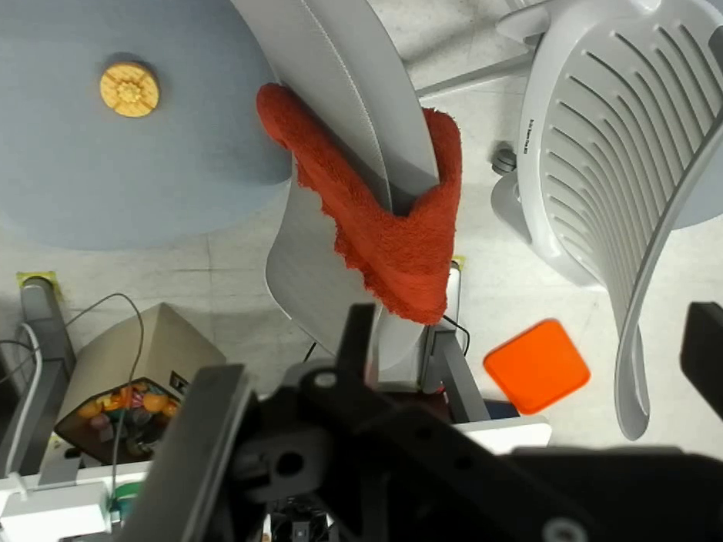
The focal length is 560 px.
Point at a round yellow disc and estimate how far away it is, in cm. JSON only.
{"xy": [131, 89], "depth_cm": 76.1}
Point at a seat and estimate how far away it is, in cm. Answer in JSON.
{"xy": [187, 157], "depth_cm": 84.8}
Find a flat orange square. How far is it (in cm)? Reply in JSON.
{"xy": [537, 367], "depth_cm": 198.5}
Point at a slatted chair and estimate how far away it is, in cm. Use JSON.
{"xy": [610, 134], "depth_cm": 70.0}
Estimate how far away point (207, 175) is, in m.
0.872
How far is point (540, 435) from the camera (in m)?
1.191
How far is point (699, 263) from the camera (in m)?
1.912
